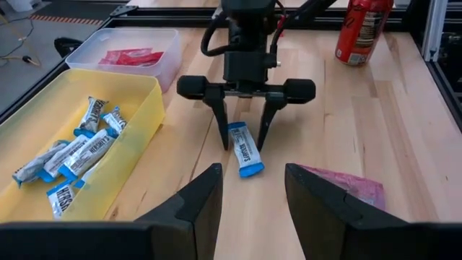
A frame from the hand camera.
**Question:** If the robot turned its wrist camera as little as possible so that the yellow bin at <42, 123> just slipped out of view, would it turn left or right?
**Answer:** right

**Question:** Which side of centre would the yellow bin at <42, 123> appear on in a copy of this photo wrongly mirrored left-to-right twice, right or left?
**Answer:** left

